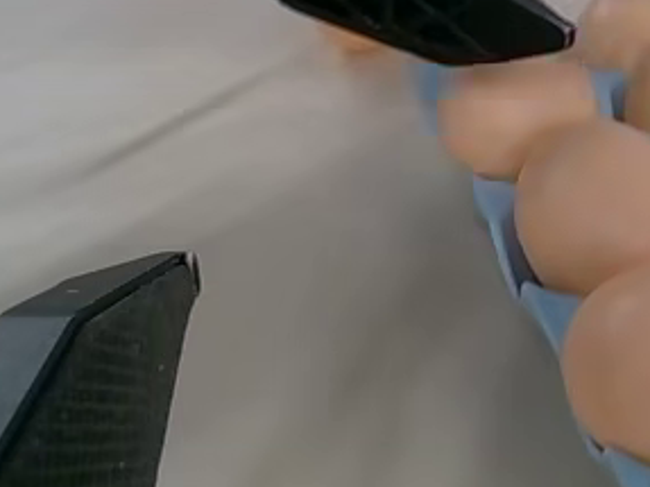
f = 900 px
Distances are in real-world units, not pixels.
need distance pixel (424, 413) to pixel (349, 383) Looks like 0.8 inches.
Say the depth of pixel (463, 12). I'd estimate 8.0 inches.
What depth would a depth sensor at the camera report for pixel (352, 370)? Approximately 8.8 inches.
farther from camera: pixel (91, 392) than pixel (266, 238)? Yes or no? No.
Checking: how far is pixel (349, 383) from my camera right now? 8.7 inches, roughly.
Estimate how far from the lens pixel (508, 103) is. Approximately 8.5 inches.
